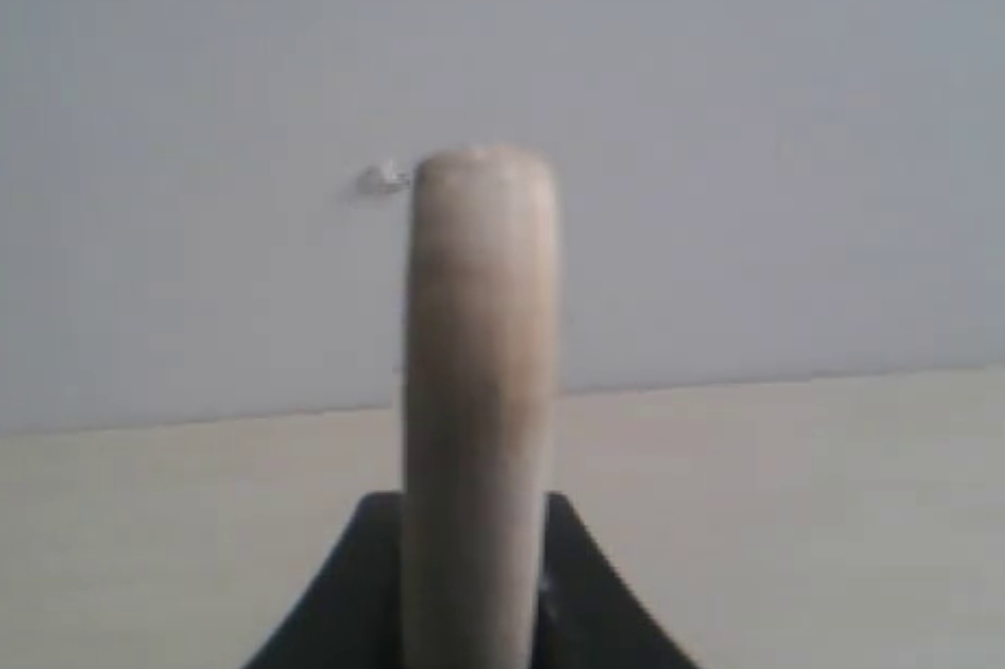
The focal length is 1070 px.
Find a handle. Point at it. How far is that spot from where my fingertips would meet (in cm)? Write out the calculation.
Where the fingertips would meet: at (454, 561), depth ≈ 12.0 cm
Handle: at (485, 238), depth ≈ 7.2 cm
Forward = object depth - fingertip depth = 7.2 - 12.0 = -4.8 cm
Right of the fingertips ≈ 0.2 cm
Down from the fingertips ≈ -3.4 cm
Distance = sqrt(forward^2 + right^2 + down^2) = sqrt((-4.8)^2 + 0.2^2 + (-3.4)^2) = 5.9 cm
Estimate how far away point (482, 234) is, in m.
0.072
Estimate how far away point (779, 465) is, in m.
0.483
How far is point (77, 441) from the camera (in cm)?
52.2
